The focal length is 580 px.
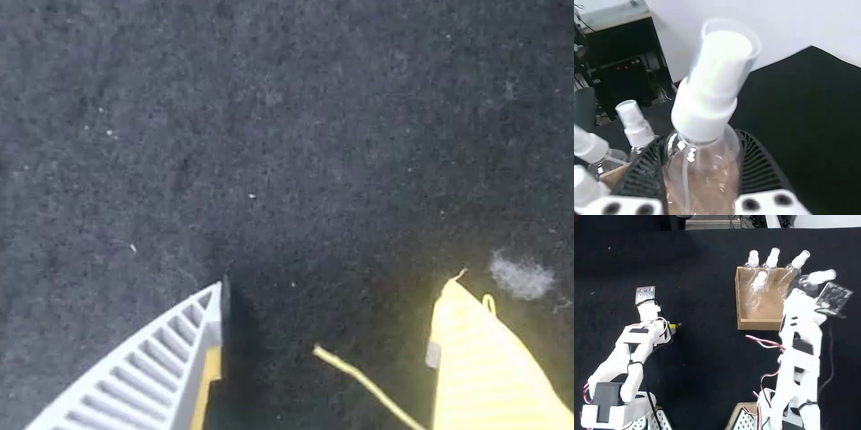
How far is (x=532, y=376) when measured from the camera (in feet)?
0.300

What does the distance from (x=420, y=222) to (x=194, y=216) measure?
4.7 centimetres

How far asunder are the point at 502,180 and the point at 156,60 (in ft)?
0.246

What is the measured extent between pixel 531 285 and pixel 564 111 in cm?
3.7

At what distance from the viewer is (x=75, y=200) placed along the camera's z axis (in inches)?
4.59

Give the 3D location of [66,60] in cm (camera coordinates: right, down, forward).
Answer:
(-4.3, -3.1, 11.6)

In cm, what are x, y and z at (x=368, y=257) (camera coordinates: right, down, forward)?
(1.7, 0.9, 12.1)

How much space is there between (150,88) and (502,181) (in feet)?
0.245

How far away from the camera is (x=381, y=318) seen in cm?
12.2

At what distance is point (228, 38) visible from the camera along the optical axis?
118 millimetres

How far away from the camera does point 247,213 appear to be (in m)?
0.119

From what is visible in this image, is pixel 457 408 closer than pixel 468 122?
Yes

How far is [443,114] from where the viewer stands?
0.398ft

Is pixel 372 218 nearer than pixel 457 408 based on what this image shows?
No

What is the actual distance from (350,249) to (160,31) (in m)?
0.058

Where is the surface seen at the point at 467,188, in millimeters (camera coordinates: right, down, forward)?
(38, -6, 122)

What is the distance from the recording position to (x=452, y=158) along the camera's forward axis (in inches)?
4.79

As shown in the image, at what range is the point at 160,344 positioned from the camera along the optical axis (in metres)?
0.099

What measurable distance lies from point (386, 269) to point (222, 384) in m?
0.041

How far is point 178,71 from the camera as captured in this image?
0.385 feet
